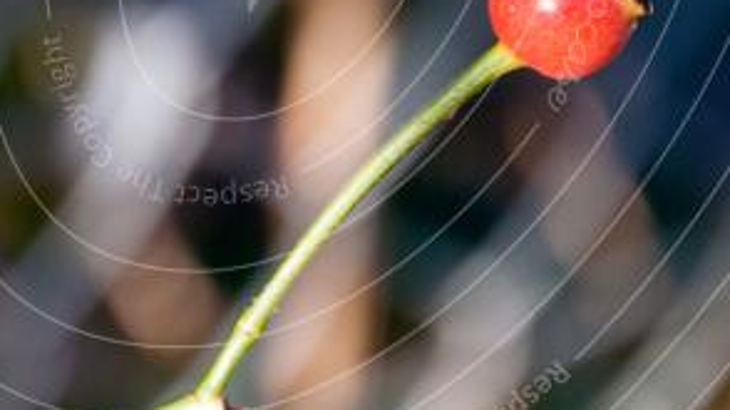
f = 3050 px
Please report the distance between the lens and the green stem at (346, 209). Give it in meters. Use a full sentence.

The green stem at (346, 209) appears at a camera distance of 0.237 meters.

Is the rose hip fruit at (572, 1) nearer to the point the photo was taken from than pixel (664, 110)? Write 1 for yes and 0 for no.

1

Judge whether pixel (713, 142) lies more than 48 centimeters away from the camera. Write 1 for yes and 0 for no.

0

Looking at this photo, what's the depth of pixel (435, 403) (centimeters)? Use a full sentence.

From the viewpoint of this photo, pixel (435, 403) is 37.1 centimeters away.

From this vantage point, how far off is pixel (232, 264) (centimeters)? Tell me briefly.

The range from the camera to pixel (232, 264) is 35.6 centimeters.

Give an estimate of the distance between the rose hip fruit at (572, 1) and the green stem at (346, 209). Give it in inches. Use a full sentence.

The straight-line distance between the rose hip fruit at (572, 1) and the green stem at (346, 209) is 1.3 inches.

